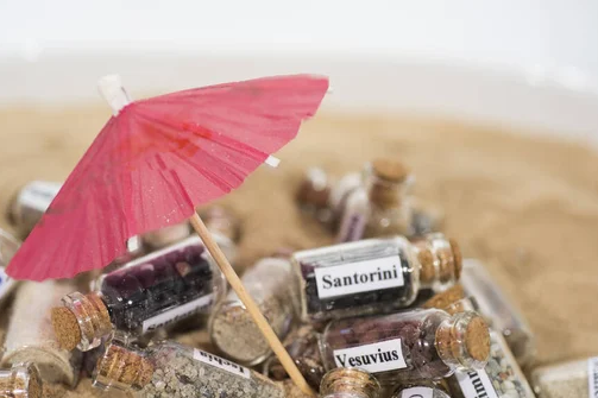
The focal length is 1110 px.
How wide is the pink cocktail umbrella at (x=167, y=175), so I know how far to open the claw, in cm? 9cm
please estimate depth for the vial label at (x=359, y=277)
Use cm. 29cm
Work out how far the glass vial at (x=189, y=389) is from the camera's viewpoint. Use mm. 278mm
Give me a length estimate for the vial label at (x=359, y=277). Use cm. 2cm
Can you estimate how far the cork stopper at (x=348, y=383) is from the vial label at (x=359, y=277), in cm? 3cm
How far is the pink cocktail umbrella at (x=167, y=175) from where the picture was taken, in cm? 26cm
